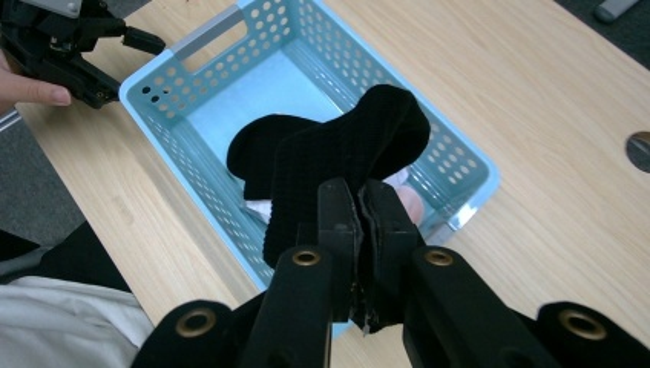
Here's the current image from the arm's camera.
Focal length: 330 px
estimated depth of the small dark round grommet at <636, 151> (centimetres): 35.9
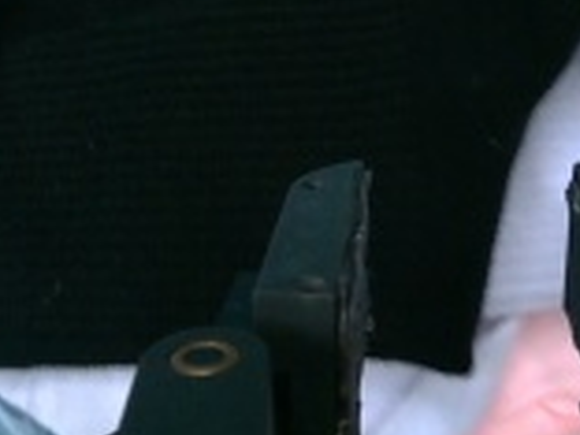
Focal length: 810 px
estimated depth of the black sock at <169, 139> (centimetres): 16.5
